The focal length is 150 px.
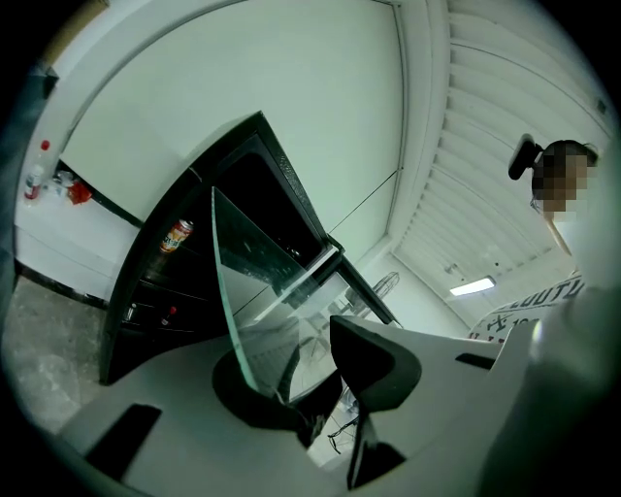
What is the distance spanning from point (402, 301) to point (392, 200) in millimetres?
2195

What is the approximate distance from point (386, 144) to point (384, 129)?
163mm

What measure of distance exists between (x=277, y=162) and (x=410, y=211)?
2490mm

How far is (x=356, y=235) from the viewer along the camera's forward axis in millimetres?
1837

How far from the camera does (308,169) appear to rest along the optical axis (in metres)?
0.77

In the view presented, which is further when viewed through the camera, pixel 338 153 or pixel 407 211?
pixel 407 211

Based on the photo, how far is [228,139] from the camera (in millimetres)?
131

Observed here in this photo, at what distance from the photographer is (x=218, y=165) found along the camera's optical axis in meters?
0.14

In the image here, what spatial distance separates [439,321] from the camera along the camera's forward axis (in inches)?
94.39

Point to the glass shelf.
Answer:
[258,291]

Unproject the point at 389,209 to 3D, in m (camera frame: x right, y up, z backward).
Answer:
(1.207, 0.582, -2.080)

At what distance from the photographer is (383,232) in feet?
8.60

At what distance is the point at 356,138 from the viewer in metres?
0.83

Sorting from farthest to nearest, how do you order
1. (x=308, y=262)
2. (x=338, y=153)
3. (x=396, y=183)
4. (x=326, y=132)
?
(x=396, y=183)
(x=338, y=153)
(x=326, y=132)
(x=308, y=262)

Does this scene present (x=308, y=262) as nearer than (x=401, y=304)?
Yes

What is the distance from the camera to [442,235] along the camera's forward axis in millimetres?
1829

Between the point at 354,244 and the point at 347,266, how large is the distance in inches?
65.38

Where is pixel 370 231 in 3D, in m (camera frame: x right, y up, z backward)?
(0.863, 0.224, -2.069)
